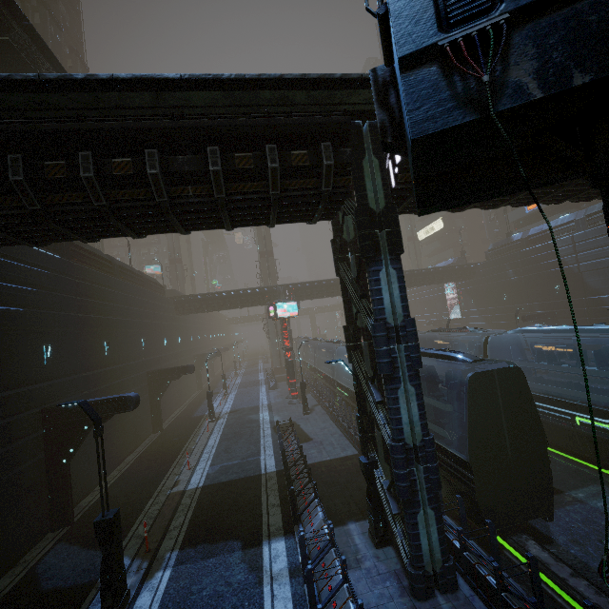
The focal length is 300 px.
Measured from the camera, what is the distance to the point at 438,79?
2070mm

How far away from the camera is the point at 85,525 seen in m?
12.5

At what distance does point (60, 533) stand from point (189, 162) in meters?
15.2

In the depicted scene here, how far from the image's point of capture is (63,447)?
41.3 feet

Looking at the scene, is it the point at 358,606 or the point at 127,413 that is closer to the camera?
the point at 358,606

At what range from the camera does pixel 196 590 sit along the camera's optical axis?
847 cm

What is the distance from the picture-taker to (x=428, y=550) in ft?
24.1

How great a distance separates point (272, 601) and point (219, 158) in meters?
11.0

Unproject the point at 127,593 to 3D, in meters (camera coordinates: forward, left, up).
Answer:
(8.37, 4.88, -7.94)

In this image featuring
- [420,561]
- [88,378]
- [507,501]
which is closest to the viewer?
[420,561]

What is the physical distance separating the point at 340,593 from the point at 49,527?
1284 cm

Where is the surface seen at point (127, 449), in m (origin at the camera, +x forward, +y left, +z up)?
(20.08, 11.70, -9.57)

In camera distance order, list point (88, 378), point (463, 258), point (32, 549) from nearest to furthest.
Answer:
point (32, 549) < point (88, 378) < point (463, 258)

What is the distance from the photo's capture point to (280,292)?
37500mm

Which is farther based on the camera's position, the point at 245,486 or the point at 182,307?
the point at 182,307

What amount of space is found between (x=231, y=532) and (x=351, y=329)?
8.35 metres

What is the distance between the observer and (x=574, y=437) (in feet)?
42.4

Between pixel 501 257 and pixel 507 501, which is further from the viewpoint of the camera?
pixel 501 257

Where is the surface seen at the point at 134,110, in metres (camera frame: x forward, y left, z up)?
(6.78, 3.78, 4.31)

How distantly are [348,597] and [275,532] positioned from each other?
435 centimetres

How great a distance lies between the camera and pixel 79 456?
49.5 feet

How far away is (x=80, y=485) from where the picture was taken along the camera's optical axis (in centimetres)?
1487

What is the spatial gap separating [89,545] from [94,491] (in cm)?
522
